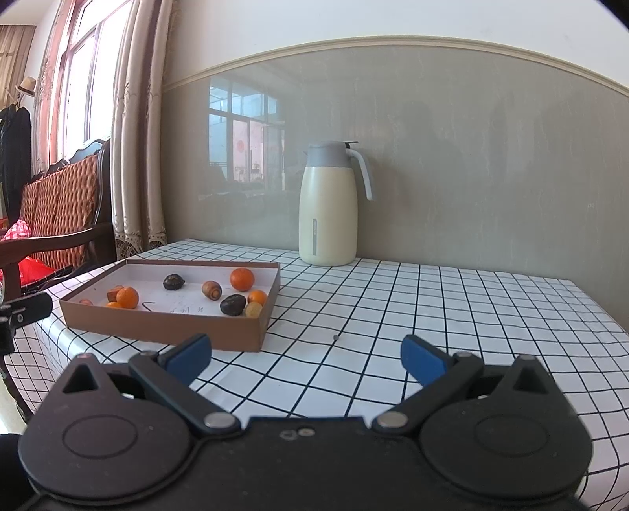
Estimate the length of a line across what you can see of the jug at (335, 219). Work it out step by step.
True size: about 27.1 cm
Opposite edges: (334, 265), (338, 141)
Size in pixels = sqrt((338 - 334)^2 + (265 - 141)^2) = 124 px
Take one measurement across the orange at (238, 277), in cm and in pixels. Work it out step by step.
True size: about 4.4 cm
Opposite edges: (230, 273), (253, 284)
Size in pixels = sqrt((253 - 230)^2 + (284 - 273)^2) = 25 px
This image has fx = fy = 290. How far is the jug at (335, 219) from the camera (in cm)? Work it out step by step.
Distance from the camera = focal length * true size / size in pixels = 290 * 27.1 / 124 = 63.4 cm
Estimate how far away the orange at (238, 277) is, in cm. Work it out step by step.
Distance from the camera = focal length * true size / size in pixels = 290 * 4.4 / 25 = 51.0 cm
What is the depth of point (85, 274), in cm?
55.7
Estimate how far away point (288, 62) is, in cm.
65.8
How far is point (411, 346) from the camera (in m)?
0.114
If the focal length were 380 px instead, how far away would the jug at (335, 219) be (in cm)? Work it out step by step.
Distance from the camera = focal length * true size / size in pixels = 380 * 27.1 / 124 = 83.0 cm
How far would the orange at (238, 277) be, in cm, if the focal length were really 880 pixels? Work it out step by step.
Distance from the camera = focal length * true size / size in pixels = 880 * 4.4 / 25 = 154.9 cm
